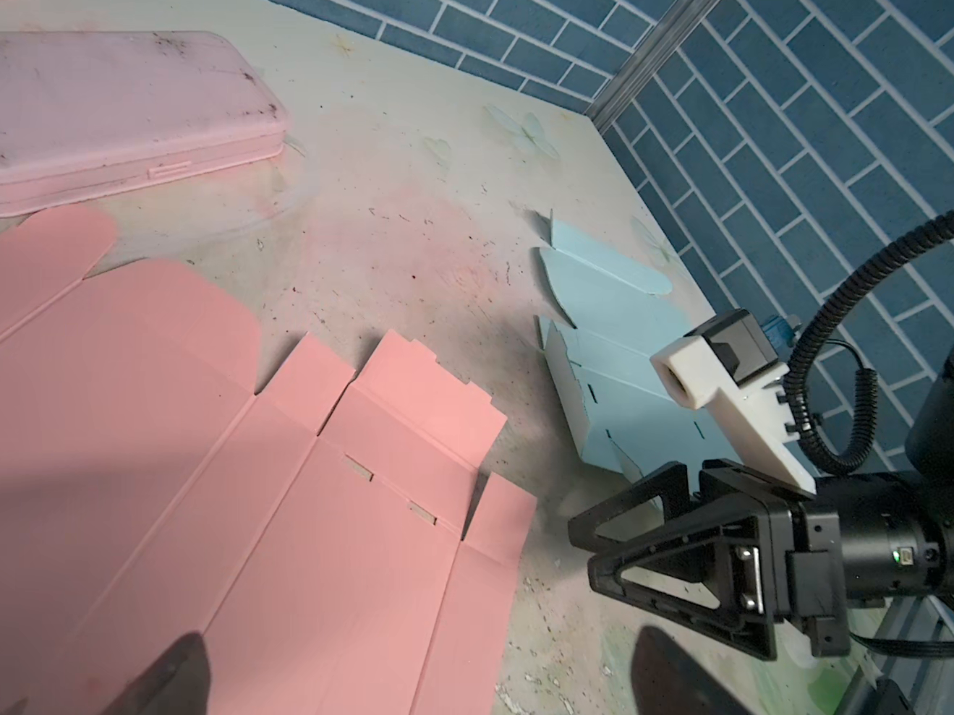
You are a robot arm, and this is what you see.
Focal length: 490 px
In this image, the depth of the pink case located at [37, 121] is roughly 24.7 cm.
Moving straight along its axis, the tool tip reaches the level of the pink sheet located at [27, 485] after 10.0 cm.
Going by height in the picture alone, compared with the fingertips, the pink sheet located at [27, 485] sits higher.
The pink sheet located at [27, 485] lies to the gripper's left.
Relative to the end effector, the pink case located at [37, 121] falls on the left.
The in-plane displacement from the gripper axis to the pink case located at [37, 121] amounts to 18.9 cm left and 8.3 cm up.
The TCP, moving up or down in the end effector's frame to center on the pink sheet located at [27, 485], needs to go 4.1 cm down.
